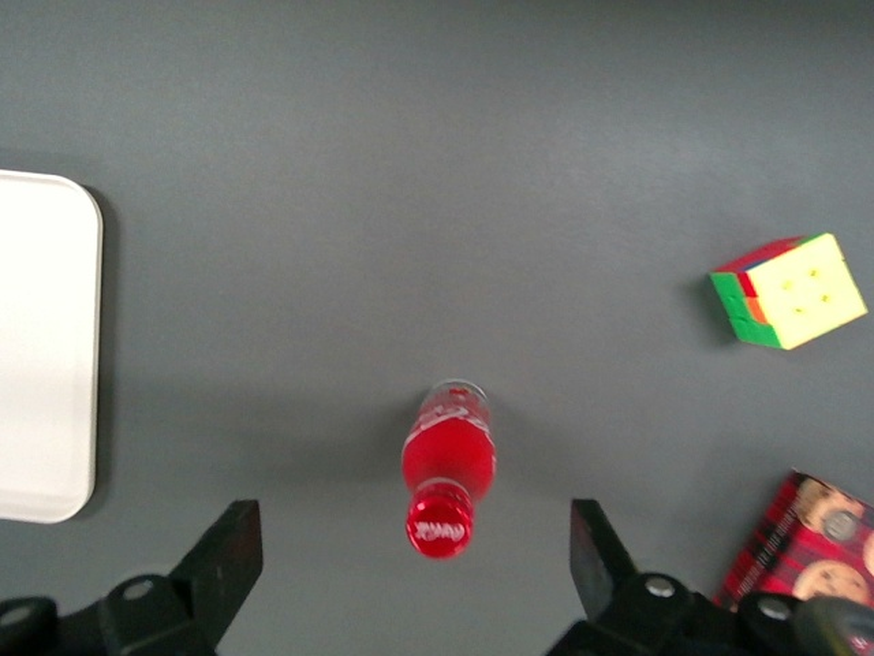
Q1. What lateral offset separates the bottle from the gripper's fingertips (centimetres)?
A1. 1.1 centimetres right

Q2. Gripper pointing at the cap with under 2 centimetres of offset from its axis?
A2. no

Q3. sideways offset the puzzle cube located at (790, 290) vs gripper
(in centimetres)
A3. 22.8 centimetres right

Q4. How far forward is the puzzle cube located at (790, 290), measured from the fingertips along where the gripper points (centimetres)?
A4. approx. 18.6 centimetres

